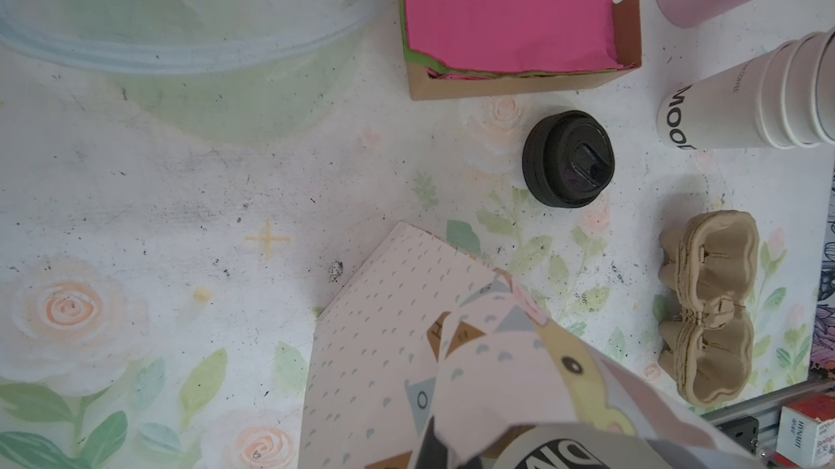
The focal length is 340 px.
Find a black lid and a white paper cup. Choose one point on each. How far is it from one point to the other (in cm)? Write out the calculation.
Black lid: at (567, 154), depth ≈ 32.1 cm
White paper cup: at (805, 67), depth ≈ 26.9 cm
Gap in the image plane ≈ 18.0 cm
Depth gap = 32.1 − 26.9 = 5.2 cm
Total distance = √(gap in the image plane² + depth gap²) = √(18.0² + 5.2²) = 18.7 cm
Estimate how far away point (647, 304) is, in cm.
42.9
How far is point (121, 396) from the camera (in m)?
0.258
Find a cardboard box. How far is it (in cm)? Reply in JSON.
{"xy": [426, 87], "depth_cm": 27.4}
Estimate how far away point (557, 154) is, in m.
0.317
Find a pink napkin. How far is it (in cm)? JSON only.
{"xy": [499, 12], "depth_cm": 27.8}
